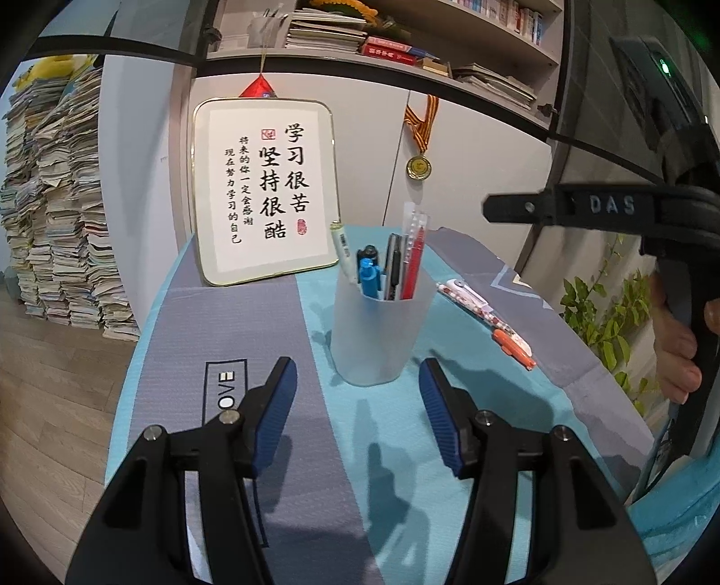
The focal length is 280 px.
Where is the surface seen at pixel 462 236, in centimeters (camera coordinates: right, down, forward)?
(23.0, -13.1, 58.7)

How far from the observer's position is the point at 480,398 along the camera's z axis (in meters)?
0.231

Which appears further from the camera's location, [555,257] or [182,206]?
[555,257]

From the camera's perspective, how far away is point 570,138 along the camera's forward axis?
0.546 m

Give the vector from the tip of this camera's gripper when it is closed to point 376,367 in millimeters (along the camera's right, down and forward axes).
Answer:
(12, 24, 84)

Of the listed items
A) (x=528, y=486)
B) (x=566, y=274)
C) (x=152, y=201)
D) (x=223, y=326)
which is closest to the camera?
(x=528, y=486)

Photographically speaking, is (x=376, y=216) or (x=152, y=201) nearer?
(x=152, y=201)

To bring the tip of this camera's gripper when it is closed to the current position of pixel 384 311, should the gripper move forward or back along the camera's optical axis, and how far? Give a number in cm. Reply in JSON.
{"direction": "forward", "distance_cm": 4.8}

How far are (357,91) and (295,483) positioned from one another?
2.234 feet

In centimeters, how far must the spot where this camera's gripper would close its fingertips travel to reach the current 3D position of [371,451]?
9.4

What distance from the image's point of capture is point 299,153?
31.9cm

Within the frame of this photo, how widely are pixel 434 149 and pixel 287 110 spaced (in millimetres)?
443

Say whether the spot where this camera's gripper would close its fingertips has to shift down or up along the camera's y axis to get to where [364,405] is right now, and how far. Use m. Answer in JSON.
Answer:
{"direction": "down", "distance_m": 0.056}

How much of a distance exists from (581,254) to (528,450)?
914 mm

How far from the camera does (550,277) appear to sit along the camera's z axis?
82.1cm

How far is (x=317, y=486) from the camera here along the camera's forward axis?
0.149m

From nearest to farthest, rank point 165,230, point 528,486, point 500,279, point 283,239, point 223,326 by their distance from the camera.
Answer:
1. point 528,486
2. point 223,326
3. point 283,239
4. point 500,279
5. point 165,230

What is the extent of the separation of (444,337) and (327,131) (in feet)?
1.015

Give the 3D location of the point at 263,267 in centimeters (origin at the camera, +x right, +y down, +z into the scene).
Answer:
(-12.0, -3.2, 32.3)

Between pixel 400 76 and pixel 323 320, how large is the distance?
0.604 meters

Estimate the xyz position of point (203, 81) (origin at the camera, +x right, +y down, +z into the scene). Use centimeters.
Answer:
(-35.4, -47.8, 40.1)

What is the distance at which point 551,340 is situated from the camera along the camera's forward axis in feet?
1.045

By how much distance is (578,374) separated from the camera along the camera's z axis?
266mm

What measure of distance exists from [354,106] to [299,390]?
0.590 metres

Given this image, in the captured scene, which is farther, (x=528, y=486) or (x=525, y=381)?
(x=525, y=381)

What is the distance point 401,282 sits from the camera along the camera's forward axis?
0.224 metres

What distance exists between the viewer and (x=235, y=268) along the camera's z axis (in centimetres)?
30.4
